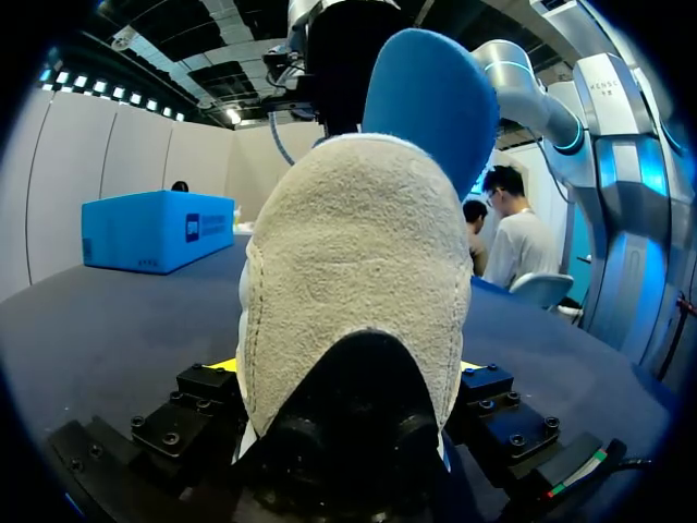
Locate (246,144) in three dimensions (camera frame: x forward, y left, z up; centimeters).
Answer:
(221.9, 115.7, 141.6)

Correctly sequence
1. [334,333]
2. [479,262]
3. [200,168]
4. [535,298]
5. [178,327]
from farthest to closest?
[200,168]
[479,262]
[535,298]
[178,327]
[334,333]

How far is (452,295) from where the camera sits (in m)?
0.06

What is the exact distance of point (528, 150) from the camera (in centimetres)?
223.4

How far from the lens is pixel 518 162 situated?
2082 millimetres

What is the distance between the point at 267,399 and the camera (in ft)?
0.17

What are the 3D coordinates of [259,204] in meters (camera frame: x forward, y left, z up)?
(2.386, 0.971, 0.698)

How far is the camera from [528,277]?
0.64 m

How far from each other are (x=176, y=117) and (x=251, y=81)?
206.5 cm

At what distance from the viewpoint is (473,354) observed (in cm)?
17.5

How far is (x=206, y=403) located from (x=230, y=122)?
6275 mm

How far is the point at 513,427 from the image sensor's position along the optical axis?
3.9cm

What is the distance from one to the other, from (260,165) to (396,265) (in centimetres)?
266.6

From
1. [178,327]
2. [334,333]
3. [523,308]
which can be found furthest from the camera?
[523,308]

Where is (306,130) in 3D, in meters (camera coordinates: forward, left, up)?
(2.112, 0.424, 1.446)

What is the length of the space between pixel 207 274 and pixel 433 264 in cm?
38.3

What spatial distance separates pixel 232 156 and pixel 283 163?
27.73 inches

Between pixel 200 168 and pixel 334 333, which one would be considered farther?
pixel 200 168

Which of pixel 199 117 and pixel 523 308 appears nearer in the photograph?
pixel 523 308

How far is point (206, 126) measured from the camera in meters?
1.88

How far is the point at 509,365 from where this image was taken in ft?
0.50

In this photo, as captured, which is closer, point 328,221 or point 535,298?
point 328,221

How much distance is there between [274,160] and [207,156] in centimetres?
81.9
